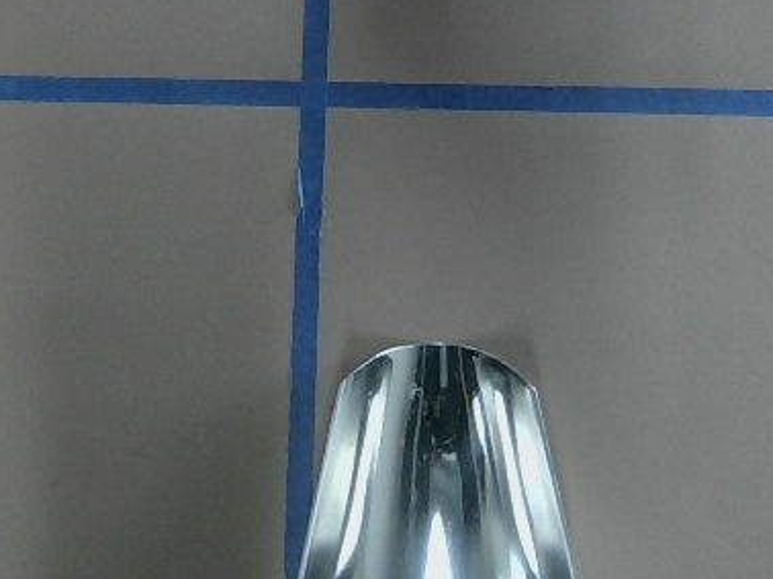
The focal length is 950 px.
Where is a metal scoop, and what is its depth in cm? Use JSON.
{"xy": [432, 559], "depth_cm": 32.8}
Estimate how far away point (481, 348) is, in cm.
35.5
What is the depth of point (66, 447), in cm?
35.7
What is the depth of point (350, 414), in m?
0.344
